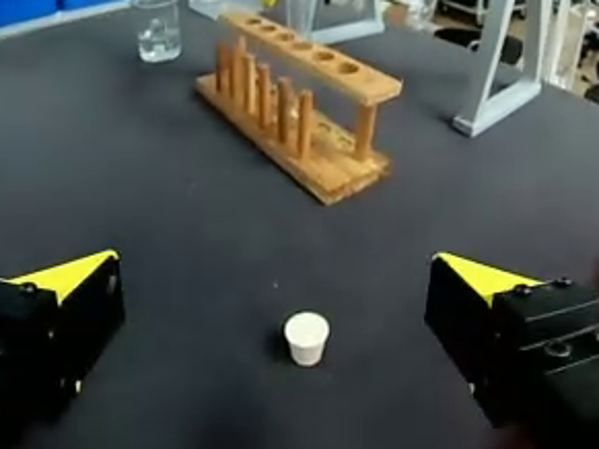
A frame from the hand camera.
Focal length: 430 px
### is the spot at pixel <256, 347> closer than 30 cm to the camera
yes

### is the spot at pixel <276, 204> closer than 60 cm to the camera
yes

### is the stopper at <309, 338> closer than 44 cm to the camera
yes

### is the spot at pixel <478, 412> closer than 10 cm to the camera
no

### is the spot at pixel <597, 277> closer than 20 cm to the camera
no

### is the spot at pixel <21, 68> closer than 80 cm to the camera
yes

